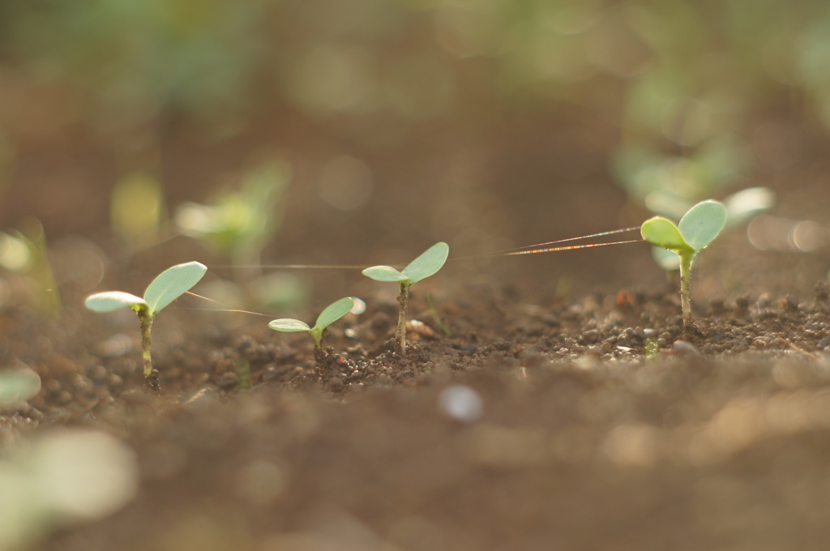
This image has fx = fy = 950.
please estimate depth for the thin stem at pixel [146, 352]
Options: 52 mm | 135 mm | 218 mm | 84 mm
218 mm
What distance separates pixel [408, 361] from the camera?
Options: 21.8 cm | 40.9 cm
21.8 cm
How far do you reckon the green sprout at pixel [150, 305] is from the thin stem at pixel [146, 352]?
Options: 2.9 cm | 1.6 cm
1.6 cm
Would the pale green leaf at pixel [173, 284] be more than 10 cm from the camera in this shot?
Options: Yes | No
Yes
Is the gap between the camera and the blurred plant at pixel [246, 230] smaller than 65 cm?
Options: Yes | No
Yes
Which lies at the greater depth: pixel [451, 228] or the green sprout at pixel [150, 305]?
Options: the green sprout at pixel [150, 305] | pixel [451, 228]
pixel [451, 228]
